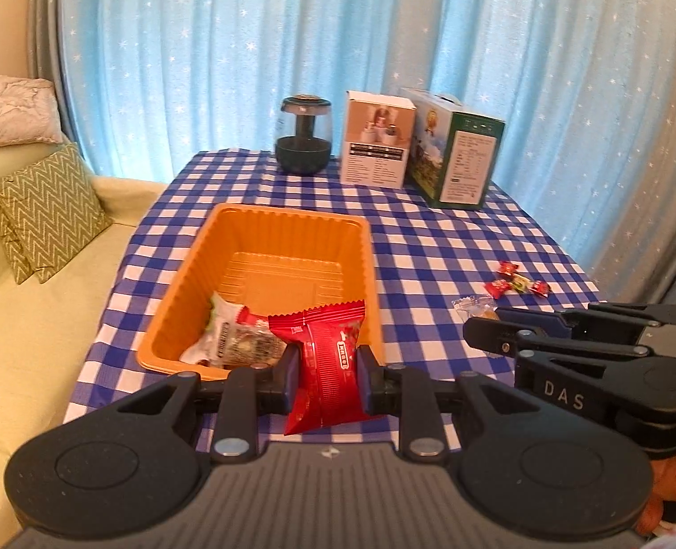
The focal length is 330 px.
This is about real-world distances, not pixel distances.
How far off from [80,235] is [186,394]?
3.855 feet

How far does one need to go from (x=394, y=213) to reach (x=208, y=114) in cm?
74.0

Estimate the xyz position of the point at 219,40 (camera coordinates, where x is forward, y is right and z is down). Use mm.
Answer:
(756, -345, -692)

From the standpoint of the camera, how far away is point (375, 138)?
0.619 meters

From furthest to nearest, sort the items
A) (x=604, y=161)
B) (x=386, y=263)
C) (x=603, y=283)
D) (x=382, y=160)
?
1. (x=603, y=283)
2. (x=604, y=161)
3. (x=382, y=160)
4. (x=386, y=263)

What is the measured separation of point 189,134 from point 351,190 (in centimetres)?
68.1

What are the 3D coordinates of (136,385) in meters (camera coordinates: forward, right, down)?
(0.280, -0.204, 0.114)

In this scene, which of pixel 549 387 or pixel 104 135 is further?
pixel 104 135

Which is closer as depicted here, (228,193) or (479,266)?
(479,266)

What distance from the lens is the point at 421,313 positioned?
41.5cm

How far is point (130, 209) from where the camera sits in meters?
1.012

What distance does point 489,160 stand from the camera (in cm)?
58.2

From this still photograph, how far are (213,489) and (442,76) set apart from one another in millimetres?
999

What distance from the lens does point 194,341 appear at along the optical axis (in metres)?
0.324

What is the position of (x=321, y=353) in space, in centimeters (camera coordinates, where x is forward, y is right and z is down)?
(14.6, -0.7, 3.5)

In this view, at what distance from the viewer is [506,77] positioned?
68.8 centimetres

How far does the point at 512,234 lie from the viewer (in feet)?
1.961

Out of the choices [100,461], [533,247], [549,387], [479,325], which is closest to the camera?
[100,461]

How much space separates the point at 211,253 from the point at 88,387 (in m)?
0.221

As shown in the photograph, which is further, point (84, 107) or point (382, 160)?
point (84, 107)

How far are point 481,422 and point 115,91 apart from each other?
1.367 metres

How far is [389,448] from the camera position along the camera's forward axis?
60mm

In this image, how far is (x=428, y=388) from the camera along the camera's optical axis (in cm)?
8.6
